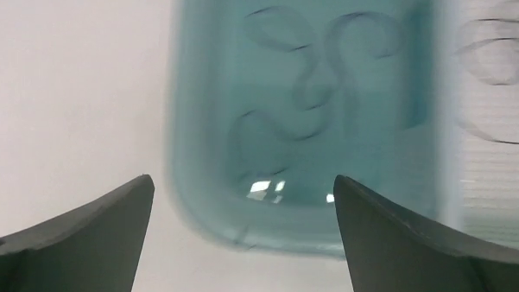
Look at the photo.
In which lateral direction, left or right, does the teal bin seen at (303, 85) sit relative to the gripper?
right

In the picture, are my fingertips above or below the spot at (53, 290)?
above

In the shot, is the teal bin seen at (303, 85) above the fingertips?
yes

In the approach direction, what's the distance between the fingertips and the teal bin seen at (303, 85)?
229 mm

